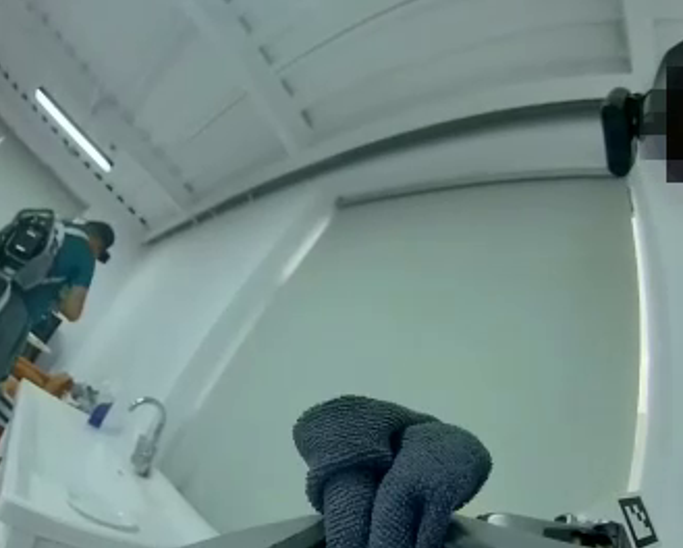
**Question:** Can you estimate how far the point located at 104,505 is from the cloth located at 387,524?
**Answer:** about 1.08 metres

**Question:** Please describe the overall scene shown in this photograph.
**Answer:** The photograph shows a tilted, wide-angle view of a bright room with pale walls, a white ceiling and a large covered panel resembling a window blind. A dark, textured cloth is bunched up at the bottom centre, beside a white sink. On the left, a person wearing a dark cap and a teal shirt carries something on their back.

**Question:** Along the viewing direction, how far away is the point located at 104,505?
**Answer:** about 0.63 metres

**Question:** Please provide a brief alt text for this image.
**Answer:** Dark cloth held up in a bright white room

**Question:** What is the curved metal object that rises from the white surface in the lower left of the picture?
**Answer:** It is a faucet.

